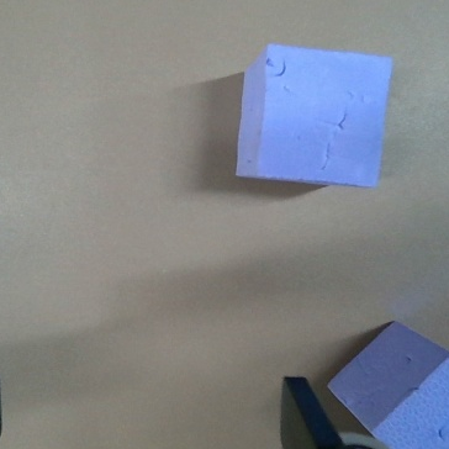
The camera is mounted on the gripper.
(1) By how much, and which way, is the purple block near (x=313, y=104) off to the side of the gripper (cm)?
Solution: Measured sideways from the fingers, the position of the purple block near (x=313, y=104) is 7.7 cm to the right.
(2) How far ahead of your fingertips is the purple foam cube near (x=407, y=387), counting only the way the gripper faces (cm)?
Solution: The remaining forward travel before the fingers are even with the purple foam cube near (x=407, y=387) is 7.4 cm.
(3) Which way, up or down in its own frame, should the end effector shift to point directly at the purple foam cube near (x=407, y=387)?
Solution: In the end effector's frame, the vertical direction toward the purple foam cube near (x=407, y=387) is down.
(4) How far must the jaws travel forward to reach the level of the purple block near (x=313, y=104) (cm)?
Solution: The forward distance from the fingertips along the gripper's pointing direction to the purple block near (x=313, y=104) is 6.9 cm.
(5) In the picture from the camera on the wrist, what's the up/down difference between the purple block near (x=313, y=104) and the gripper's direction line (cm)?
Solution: The vertical component of the purple block near (x=313, y=104)'s offset from the gripper axis, in the wrist image, is 11.1 cm up.
